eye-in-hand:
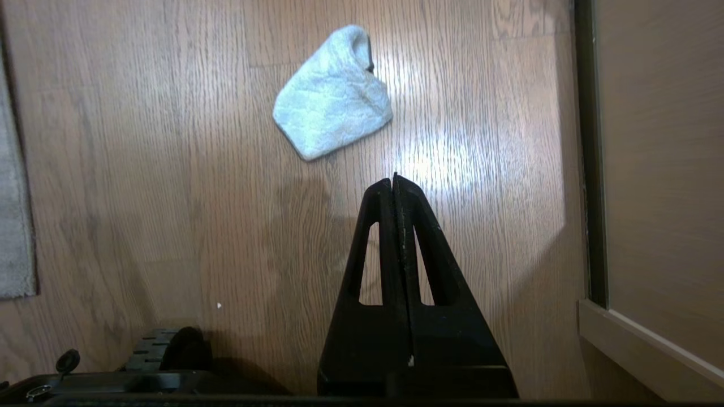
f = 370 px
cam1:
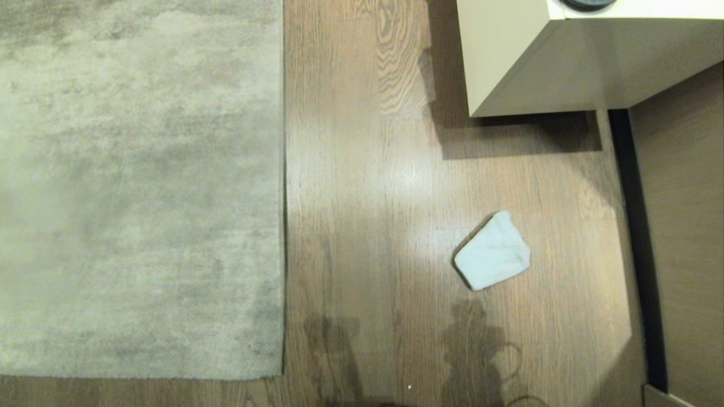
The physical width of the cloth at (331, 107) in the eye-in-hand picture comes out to 16.4 cm.
